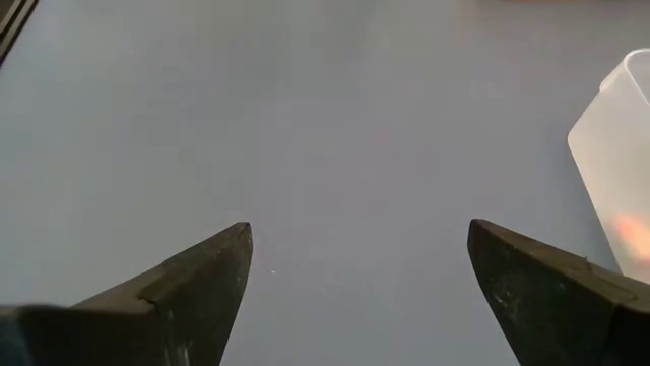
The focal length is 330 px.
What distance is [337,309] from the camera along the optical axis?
0.638 ft

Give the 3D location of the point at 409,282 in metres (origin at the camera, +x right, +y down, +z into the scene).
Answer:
(0.052, 0.061, 0.202)

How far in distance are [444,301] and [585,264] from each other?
0.134 metres

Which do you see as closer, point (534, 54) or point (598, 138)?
point (598, 138)

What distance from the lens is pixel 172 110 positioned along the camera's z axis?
0.268 meters

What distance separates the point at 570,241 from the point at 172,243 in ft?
0.853

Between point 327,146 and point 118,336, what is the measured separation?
209 millimetres

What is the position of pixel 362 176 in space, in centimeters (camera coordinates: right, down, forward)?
(2.7, -0.5, 23.7)

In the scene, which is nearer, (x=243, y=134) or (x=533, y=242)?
(x=533, y=242)

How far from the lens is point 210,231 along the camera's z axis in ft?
0.716

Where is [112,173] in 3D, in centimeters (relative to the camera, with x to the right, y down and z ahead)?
(-15.6, -0.7, 24.0)

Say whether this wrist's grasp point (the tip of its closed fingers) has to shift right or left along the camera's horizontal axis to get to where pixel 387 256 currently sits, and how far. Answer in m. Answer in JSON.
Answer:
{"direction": "right", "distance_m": 0.029}

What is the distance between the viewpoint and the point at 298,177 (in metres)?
0.237

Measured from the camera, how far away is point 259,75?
0.934ft

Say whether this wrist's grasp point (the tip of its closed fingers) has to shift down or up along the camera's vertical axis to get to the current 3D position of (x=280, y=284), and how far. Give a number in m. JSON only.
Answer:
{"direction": "down", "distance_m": 0.043}

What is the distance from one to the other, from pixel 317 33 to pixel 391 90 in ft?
0.318

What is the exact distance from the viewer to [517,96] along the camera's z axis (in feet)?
0.888

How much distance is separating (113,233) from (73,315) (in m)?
0.209

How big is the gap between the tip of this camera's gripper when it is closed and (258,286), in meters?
0.114

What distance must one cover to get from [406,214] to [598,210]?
127mm

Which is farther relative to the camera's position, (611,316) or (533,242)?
(533,242)

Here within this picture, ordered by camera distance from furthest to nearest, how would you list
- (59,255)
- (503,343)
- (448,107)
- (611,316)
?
(448,107) > (59,255) > (503,343) > (611,316)

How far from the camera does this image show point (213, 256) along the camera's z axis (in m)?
0.078

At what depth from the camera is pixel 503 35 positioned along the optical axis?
306 mm

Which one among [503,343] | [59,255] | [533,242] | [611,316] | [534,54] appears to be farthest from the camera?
[534,54]

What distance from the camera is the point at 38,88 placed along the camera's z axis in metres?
0.281

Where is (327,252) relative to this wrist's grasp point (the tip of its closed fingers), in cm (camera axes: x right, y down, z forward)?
(-0.9, 2.6, 10.1)
